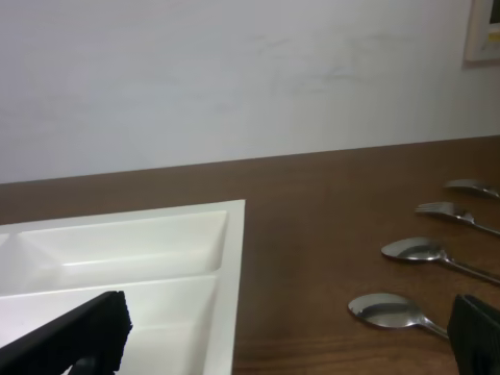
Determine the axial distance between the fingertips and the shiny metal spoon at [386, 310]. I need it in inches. approx. 6.3 in
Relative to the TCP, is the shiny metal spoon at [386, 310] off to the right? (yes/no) yes
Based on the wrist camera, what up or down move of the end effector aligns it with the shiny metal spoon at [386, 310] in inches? down by 6.3 in
